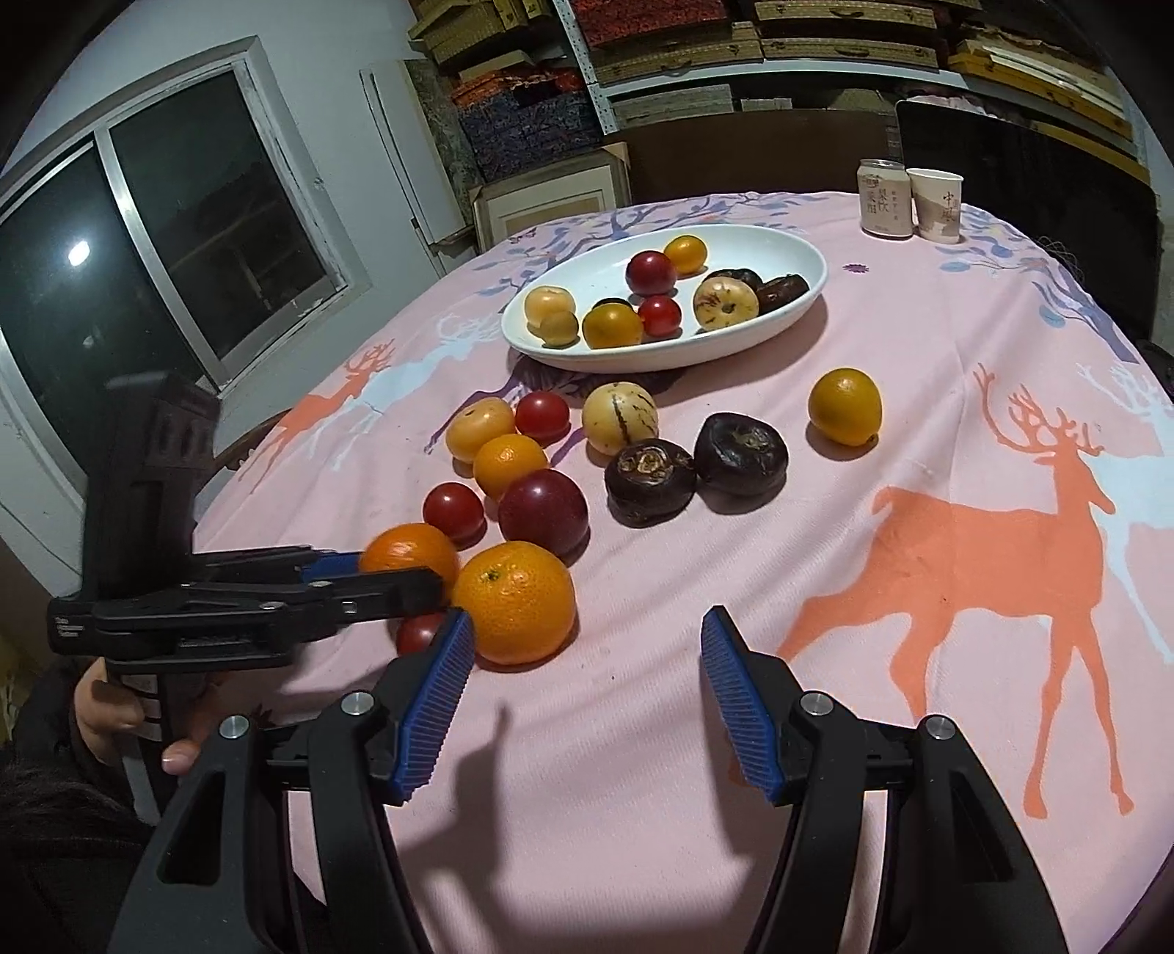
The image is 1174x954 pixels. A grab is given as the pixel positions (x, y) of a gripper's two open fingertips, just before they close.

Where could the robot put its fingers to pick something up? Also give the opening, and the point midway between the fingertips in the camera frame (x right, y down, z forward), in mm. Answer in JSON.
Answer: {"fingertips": [[683, 432], [736, 533]], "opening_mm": 70, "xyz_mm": [52, -11, 196]}

